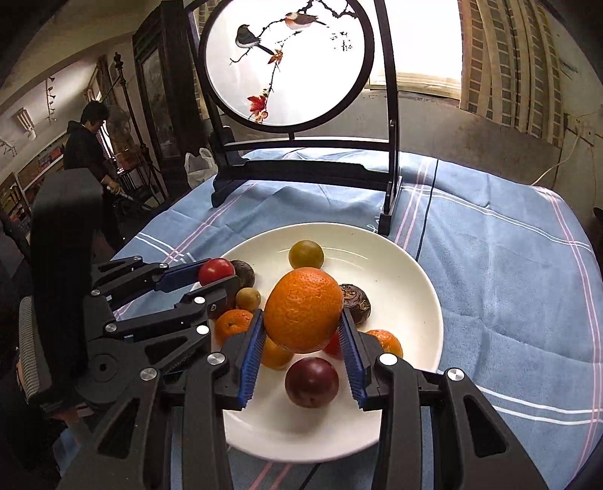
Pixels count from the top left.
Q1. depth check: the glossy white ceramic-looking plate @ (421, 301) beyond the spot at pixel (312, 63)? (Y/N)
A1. N

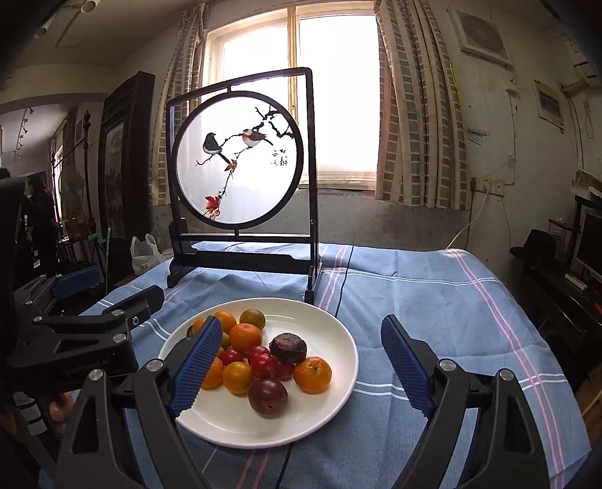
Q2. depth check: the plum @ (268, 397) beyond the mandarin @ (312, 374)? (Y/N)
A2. N

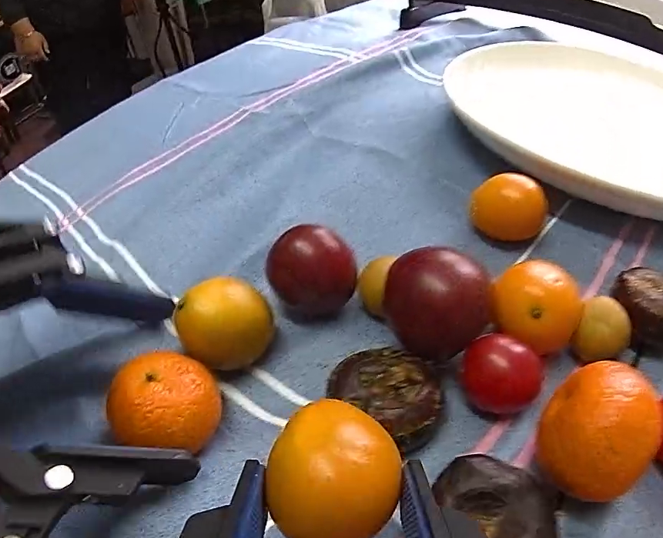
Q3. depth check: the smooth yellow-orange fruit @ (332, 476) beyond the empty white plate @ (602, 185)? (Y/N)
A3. N

